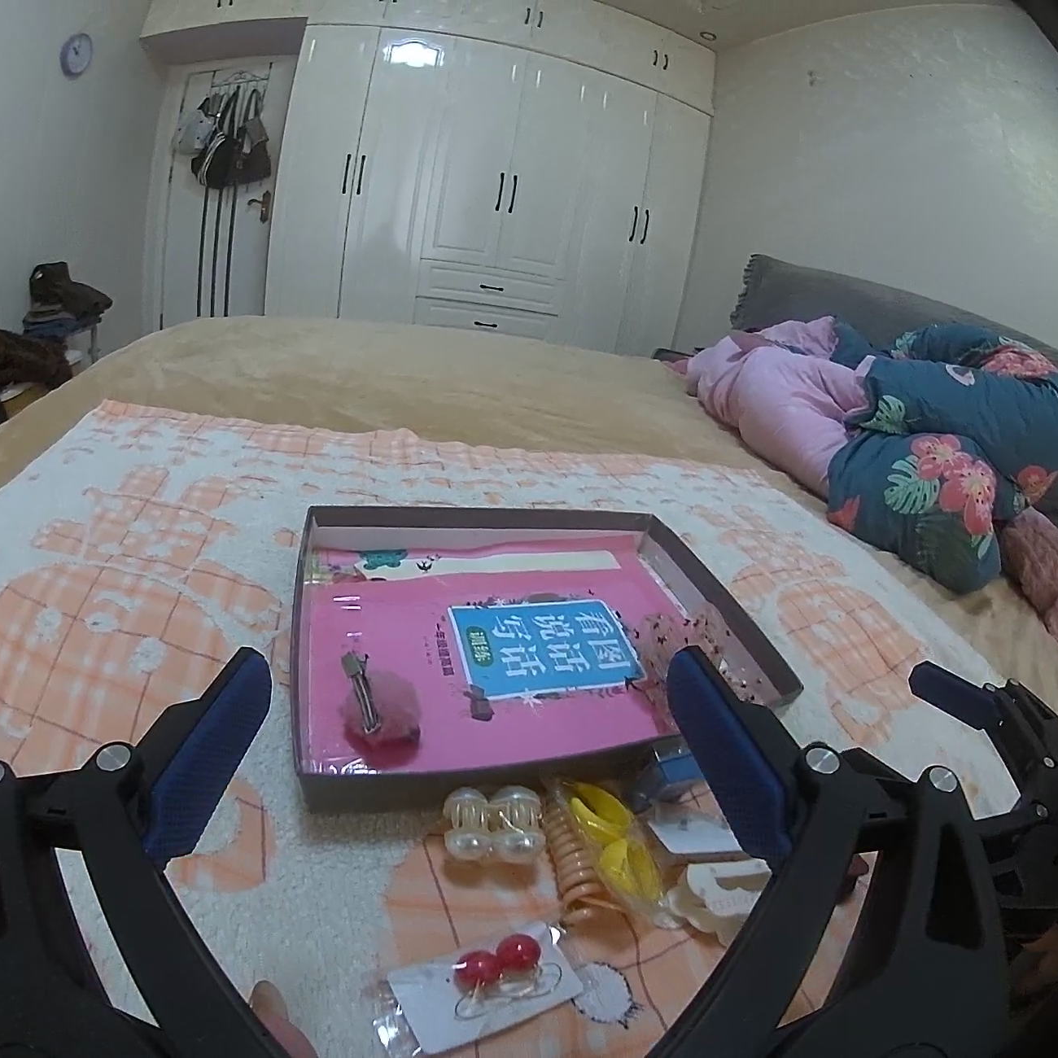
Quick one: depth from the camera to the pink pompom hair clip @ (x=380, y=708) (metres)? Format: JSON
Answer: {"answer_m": 0.228}
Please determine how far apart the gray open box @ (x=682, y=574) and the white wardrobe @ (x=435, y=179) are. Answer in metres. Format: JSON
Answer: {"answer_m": 2.526}
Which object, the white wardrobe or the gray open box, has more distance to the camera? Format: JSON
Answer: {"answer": "white wardrobe"}
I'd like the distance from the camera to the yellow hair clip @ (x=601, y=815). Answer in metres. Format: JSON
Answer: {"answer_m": 0.202}
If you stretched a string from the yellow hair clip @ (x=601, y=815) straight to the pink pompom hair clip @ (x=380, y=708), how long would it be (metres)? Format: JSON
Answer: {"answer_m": 0.119}
